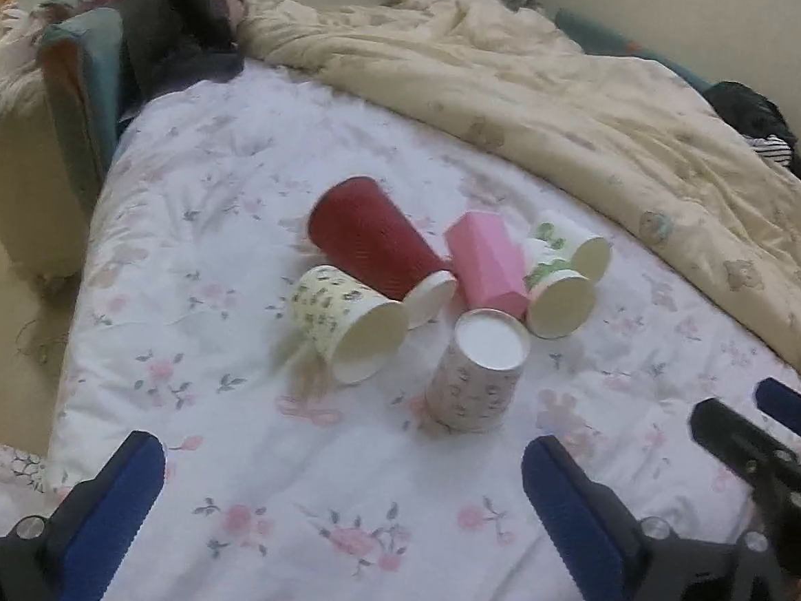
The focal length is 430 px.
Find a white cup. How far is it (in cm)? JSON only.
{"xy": [352, 325], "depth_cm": 27.5}
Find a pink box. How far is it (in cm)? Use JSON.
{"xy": [490, 270], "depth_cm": 35.2}
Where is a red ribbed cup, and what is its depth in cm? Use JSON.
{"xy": [360, 229], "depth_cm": 35.4}
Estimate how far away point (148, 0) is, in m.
0.642
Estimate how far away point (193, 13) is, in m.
0.891
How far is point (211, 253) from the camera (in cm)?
39.2
